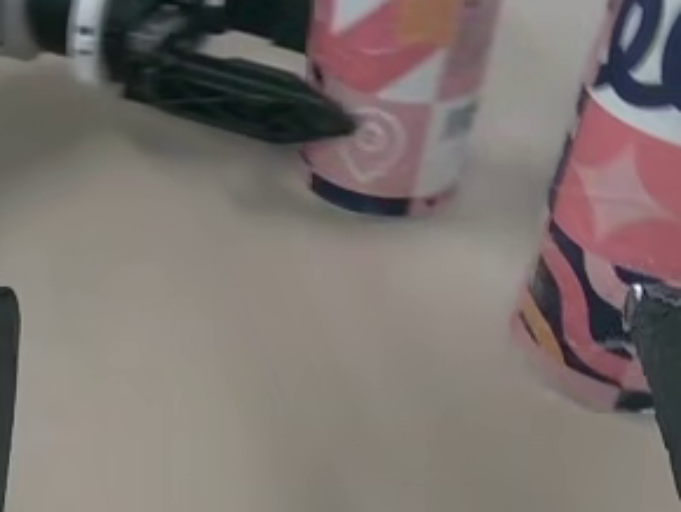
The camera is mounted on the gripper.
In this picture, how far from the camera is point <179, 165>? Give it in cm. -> Approximately 36.8 cm
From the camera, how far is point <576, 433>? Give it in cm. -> Approximately 28.7 cm
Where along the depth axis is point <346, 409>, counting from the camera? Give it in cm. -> Approximately 28.0 cm
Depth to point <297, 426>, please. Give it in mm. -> Approximately 271 mm
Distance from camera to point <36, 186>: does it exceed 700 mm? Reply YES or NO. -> NO
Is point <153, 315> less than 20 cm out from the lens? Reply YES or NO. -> NO
